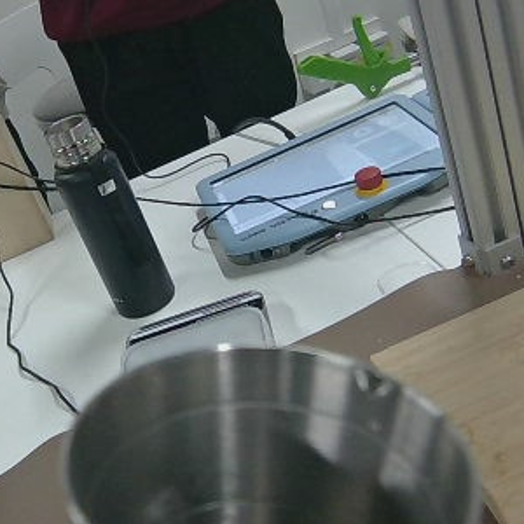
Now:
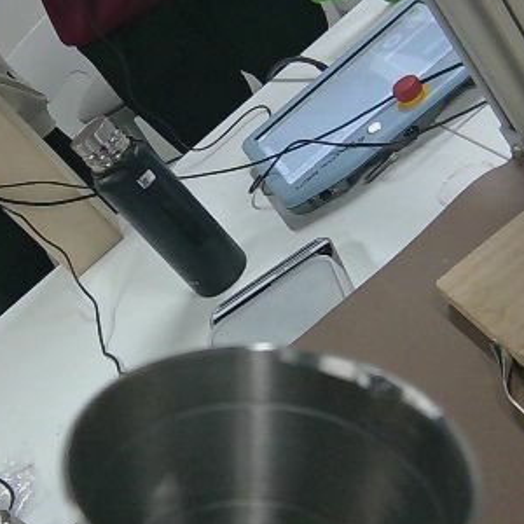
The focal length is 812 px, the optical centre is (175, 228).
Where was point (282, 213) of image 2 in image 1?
[219, 259]
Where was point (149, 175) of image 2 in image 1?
[110, 184]
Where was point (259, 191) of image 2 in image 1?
[202, 232]
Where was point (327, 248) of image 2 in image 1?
[258, 303]
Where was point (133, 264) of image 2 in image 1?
[59, 266]
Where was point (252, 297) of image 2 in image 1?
[175, 328]
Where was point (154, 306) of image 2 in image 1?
[70, 312]
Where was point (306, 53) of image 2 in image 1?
[277, 118]
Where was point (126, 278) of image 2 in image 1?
[48, 278]
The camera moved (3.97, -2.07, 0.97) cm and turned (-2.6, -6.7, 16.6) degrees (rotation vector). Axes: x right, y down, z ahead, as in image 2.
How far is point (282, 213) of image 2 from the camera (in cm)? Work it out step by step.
In image 1: (219, 259)
Lens distortion: small
With the camera's turn undone = (219, 259) rotated by (2.6, 6.7, -16.6) degrees = (316, 195)
Disparity in x = 316 - 282 = 34 px
Pixels from centre = 316 - 175 = 141 px
Depth = (focal length * move right - pixels from centre * move ahead) / disparity = (812 * 3.97 - 141 * 0.97) / 34 = (3223.64 - 136.77) / 34 = 3086.87 / 34 = 90.8 cm
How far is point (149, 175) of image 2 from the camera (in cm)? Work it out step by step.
In image 1: (110, 184)
Lens distortion: small
With the camera's turn undone = (110, 184) rotated by (2.6, 6.7, -16.6) degrees = (189, 154)
Disparity in x = 189 - 149 = 40 px
Pixels from centre = 189 - 175 = 14 px
Depth = (focal length * move right - pixels from centre * move ahead) / disparity = (812 * 3.97 - 14 * 0.97) / 40 = (3223.64 - 13.58) / 40 = 3210.06 / 40 = 80.3 cm
